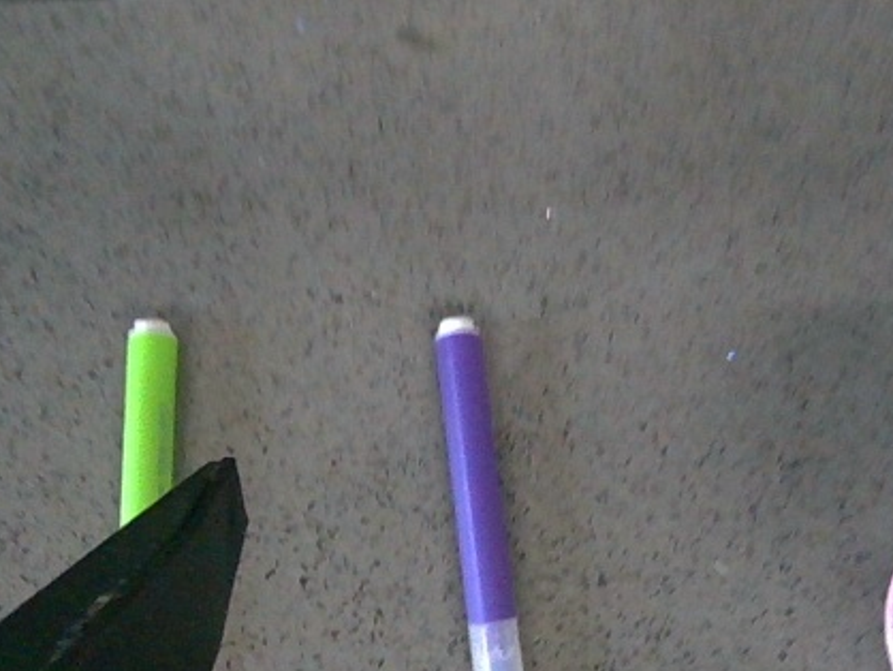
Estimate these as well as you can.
**Question:** Checking: how far is the green marker from my camera right now?
**Answer:** 28.0 centimeters

**Question:** Left or right: which way must the jaws travel to line up with the purple pen?
**Answer:** left

**Question:** Along the gripper frame's vertical axis, how far is the purple pen from where the gripper points?
**Answer:** down 13.2 centimeters

**Question:** Where does the green marker sit, left or right, with respect to the gripper?
**Answer:** left

